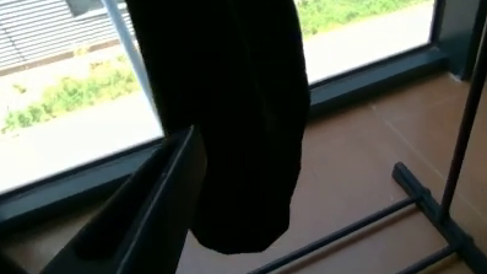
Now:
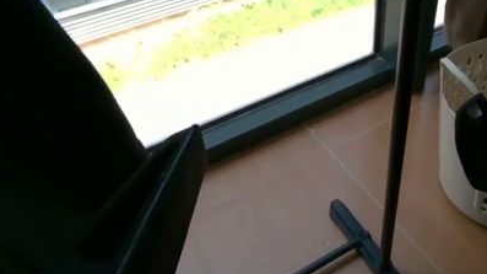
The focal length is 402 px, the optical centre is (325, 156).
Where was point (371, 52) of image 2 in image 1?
[427, 41]
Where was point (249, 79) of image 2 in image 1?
[321, 56]
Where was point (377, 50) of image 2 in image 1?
[433, 40]
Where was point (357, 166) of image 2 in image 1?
[414, 138]
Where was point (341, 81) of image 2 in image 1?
[399, 64]
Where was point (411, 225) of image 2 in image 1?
[464, 188]
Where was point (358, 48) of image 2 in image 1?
[416, 35]
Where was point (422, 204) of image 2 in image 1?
[473, 172]
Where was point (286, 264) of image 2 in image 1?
[355, 213]
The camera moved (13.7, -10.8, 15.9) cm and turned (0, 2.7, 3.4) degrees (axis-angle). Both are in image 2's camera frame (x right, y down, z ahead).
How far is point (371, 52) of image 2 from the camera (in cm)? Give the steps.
In image 1: (427, 41)
Lens distortion: small
With the camera's turn undone = (427, 41) rotated by (0, -2.7, -3.4) degrees = (400, 37)
Shift in x = 400 − 371 = 29 px
Pixels from centre = 400 − 325 = 75 px
Depth = (focal length × move right − pixels from centre × move ahead) / shift = (402 × 13.7 − 75 × 15.9) / 29 = (5507.4 − 1192.5) / 29 = 4314.9 / 29 = 148.8 cm
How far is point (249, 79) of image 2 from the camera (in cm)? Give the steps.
In image 1: (321, 56)
Lens distortion: small
With the camera's turn undone = (321, 56) rotated by (0, -2.7, -3.4) degrees = (296, 57)
Shift in x = 296 − 249 = 47 px
Pixels from centre = 296 − 325 = -29 px
Depth = (focal length × move right − pixels from centre × move ahead) / shift = (402 × 13.7 − (-29) × 15.9) / 47 = (5507.4 − (-461.1)) / 47 = 5968.5 / 47 = 127.0 cm
